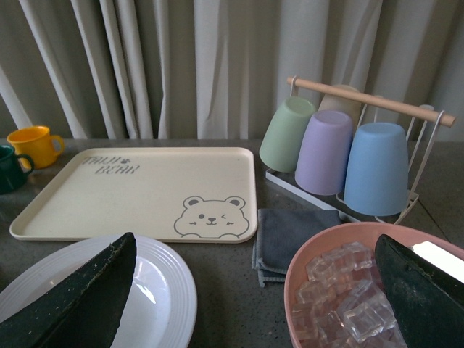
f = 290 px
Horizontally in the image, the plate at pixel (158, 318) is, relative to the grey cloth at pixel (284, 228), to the left.
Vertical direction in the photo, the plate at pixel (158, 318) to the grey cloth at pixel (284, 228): up.
